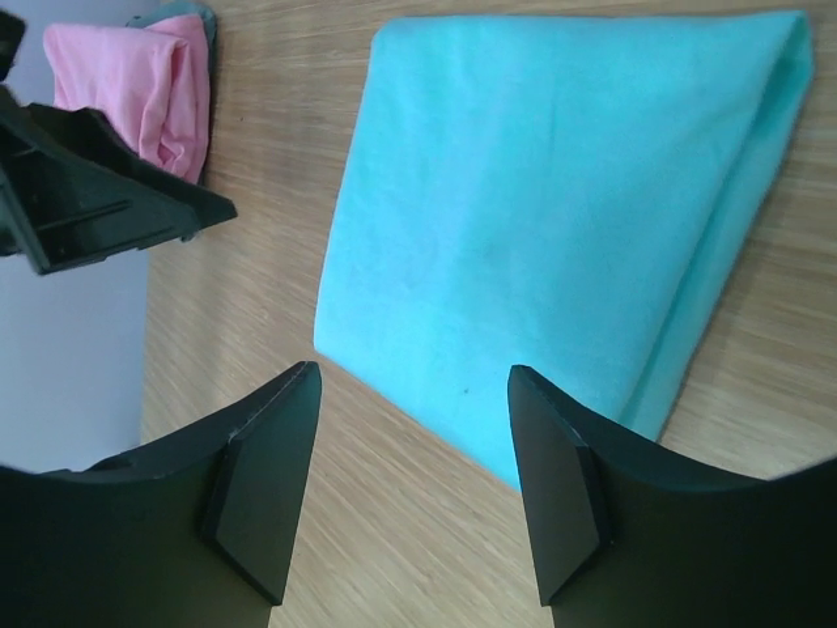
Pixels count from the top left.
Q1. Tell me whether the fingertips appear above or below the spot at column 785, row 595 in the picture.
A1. The fingertips appear above the spot at column 785, row 595 in the picture.

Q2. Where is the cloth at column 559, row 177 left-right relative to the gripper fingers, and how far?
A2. I need to move sideways to line up with the cloth at column 559, row 177, and the move is 2.3 inches to the right.

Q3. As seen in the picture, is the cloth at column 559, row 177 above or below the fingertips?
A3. In the picture, the cloth at column 559, row 177 is above the fingertips.

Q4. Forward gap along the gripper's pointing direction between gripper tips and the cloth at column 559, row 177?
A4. Along where the gripper points, the separation between its tips and the cloth at column 559, row 177 is 3.7 inches.

